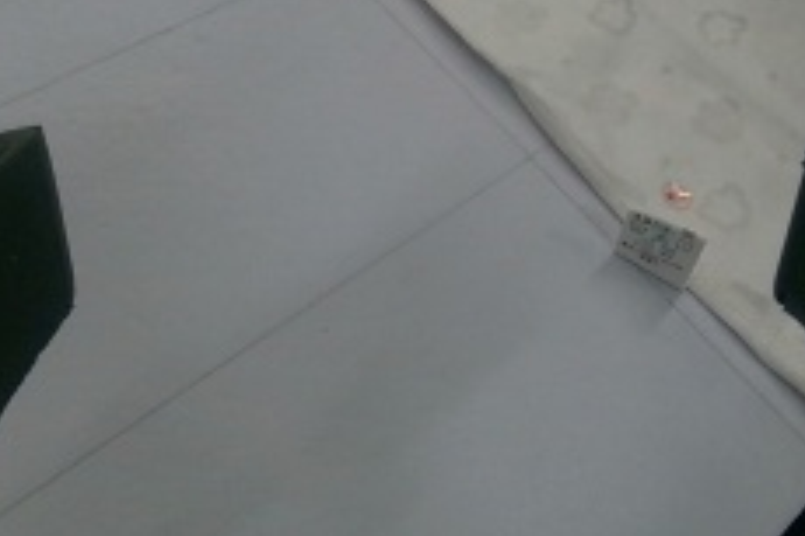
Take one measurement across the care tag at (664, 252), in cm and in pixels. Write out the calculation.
True size ≈ 1.9 cm
Edge pixels: (621, 235), (696, 265)
Apparent size = sqrt((696 - 621)^2 + (265 - 235)^2) = 81 px
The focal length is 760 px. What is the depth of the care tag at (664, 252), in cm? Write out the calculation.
Distance from the camera = focal length * true size / apparent size = 760 * 1.9 / 81 = 17.8 cm
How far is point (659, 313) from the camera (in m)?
0.19
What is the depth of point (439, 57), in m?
0.23
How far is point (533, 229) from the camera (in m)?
0.20
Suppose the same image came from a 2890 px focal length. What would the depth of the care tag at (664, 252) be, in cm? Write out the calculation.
Distance from the camera = focal length * true size / apparent size = 2890 * 1.9 / 81 = 67.8 cm
